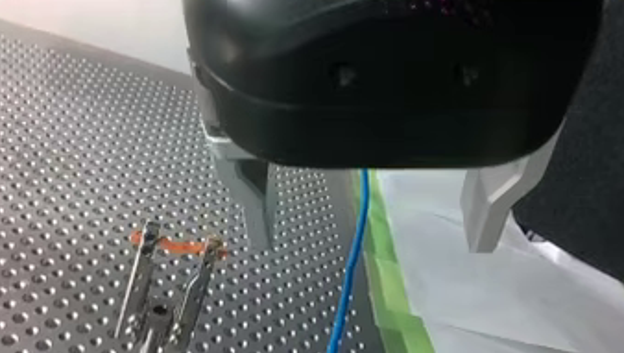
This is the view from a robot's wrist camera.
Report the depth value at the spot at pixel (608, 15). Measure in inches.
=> About 30.8 in
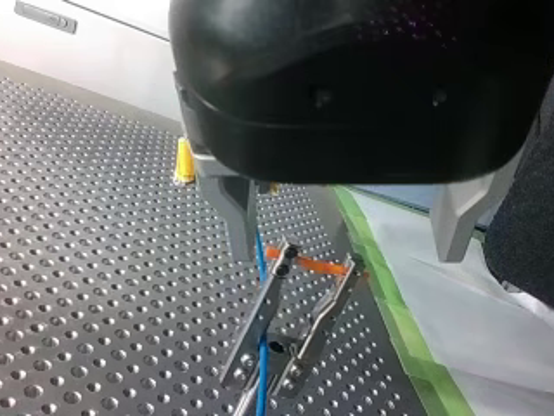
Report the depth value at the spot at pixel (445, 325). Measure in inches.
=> About 21.9 in
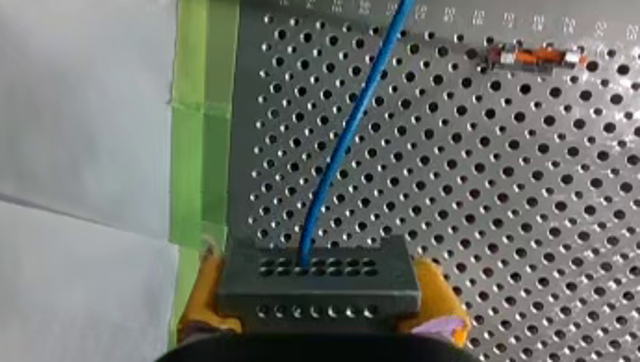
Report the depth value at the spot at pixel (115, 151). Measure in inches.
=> About 18.6 in
